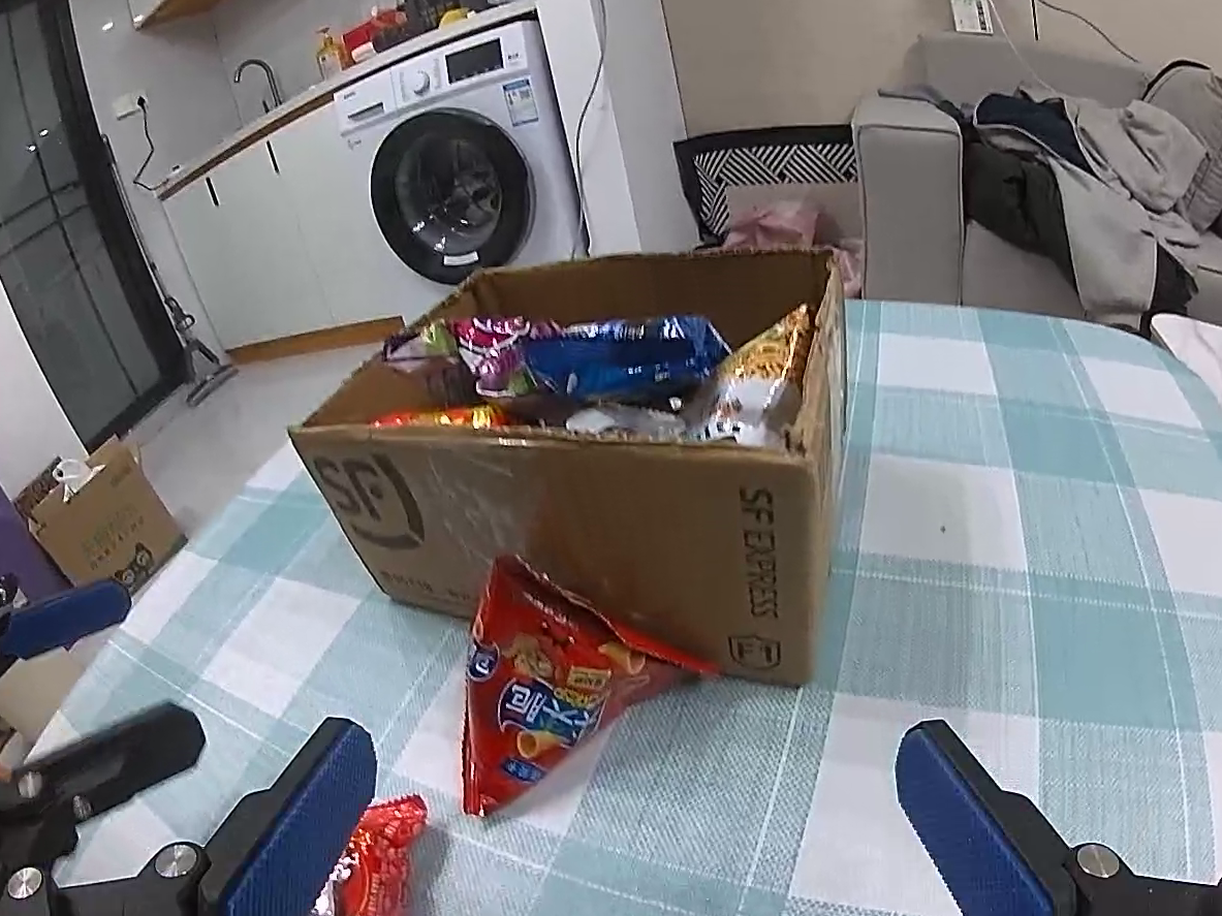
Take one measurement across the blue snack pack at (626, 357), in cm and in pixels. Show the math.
Real span ≈ 3.0 cm
Opposite edges: (624, 321), (630, 400)
Span in pixels = √((630 − 624)² + (400 − 321)²) = 79 px
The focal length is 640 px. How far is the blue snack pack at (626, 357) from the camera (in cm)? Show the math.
Depth = focal length × real span ÷ span in pixels = 640 × 3.0 ÷ 79 = 24.3 cm
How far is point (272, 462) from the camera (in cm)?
48.0
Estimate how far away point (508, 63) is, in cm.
123.5
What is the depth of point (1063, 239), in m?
0.891
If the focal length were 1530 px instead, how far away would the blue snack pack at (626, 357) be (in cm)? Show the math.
Depth = focal length × real span ÷ span in pixels = 1530 × 3.0 ÷ 79 = 58.1 cm
